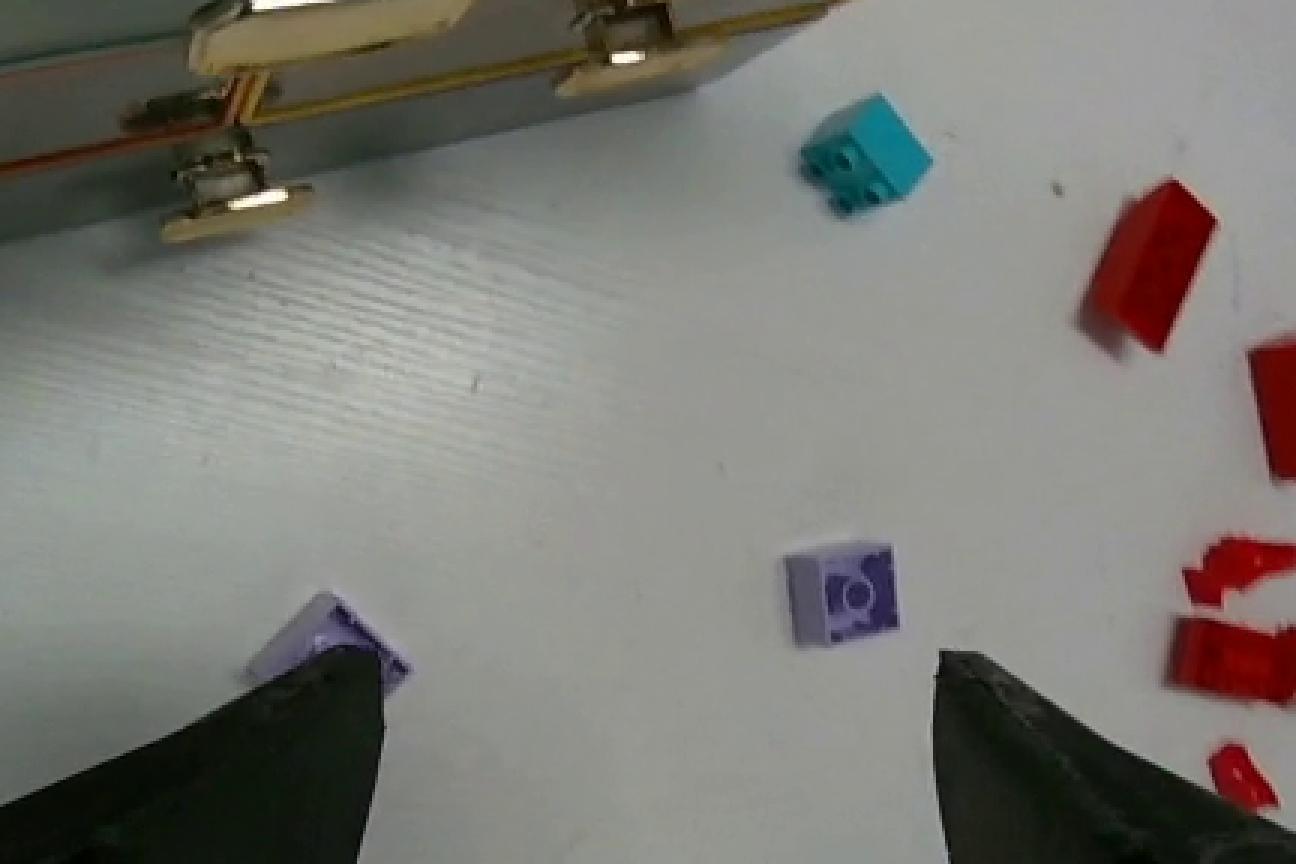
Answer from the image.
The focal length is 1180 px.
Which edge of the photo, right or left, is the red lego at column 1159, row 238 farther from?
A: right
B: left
B
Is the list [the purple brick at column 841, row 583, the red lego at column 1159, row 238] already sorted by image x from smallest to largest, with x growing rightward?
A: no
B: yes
B
